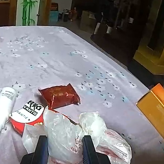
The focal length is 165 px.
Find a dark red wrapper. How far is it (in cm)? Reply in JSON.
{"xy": [60, 95], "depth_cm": 28.5}
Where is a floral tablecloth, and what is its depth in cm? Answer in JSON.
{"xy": [13, 59], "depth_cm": 43.1}
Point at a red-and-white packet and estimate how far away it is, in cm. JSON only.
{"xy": [29, 115], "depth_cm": 23.4}
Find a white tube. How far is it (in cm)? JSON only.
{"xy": [5, 109], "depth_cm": 24.2}
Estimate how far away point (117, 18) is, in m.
3.02
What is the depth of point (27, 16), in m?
1.19
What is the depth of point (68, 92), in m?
0.30
